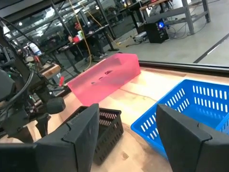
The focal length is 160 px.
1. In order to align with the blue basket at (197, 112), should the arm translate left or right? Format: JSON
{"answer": "right"}
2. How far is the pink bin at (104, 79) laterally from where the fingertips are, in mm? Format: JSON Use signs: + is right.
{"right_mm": -46}
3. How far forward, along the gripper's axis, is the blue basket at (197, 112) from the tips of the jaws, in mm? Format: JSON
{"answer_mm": 162}
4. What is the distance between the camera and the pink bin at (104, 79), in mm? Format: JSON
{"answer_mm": 501}
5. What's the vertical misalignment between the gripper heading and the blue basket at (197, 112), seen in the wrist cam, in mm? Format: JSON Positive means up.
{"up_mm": -96}
